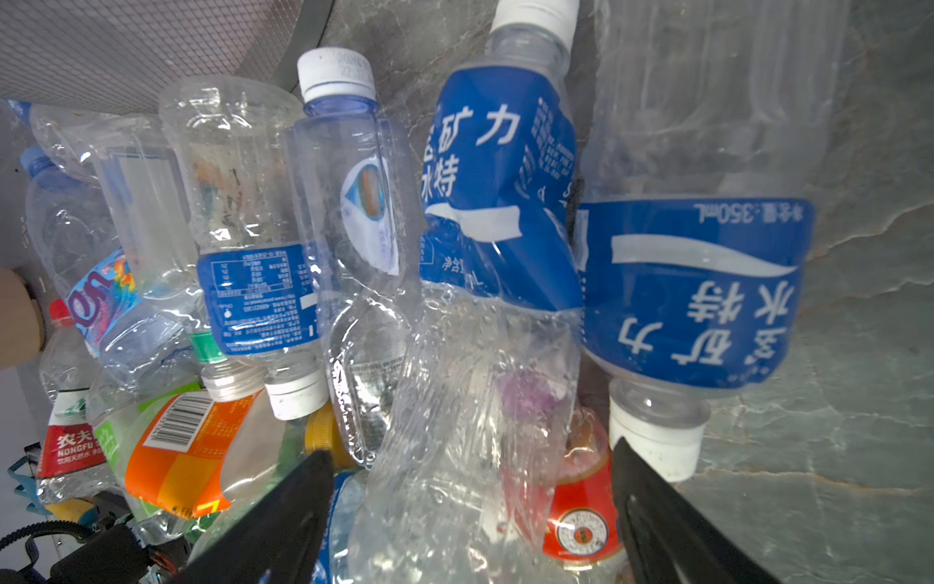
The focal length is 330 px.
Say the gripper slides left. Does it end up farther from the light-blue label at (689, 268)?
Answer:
yes
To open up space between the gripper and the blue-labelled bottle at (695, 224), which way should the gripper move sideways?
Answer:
left
